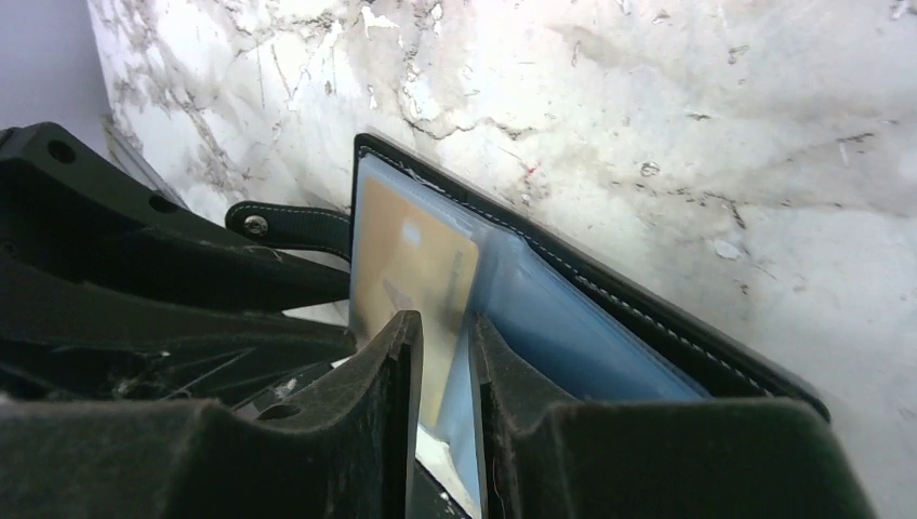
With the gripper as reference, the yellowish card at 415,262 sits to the left.
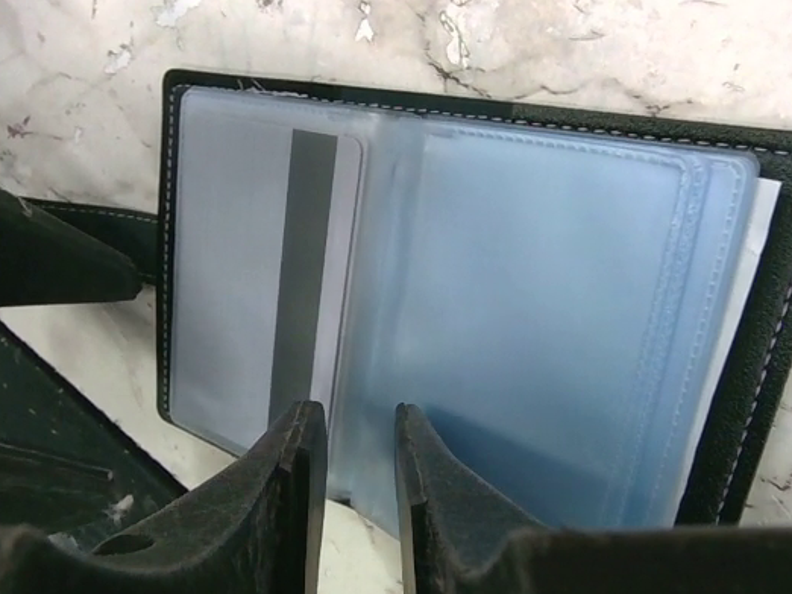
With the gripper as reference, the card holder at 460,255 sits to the right.
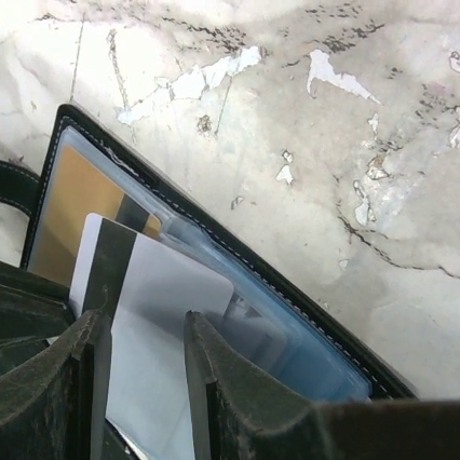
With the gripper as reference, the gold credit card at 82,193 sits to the left.
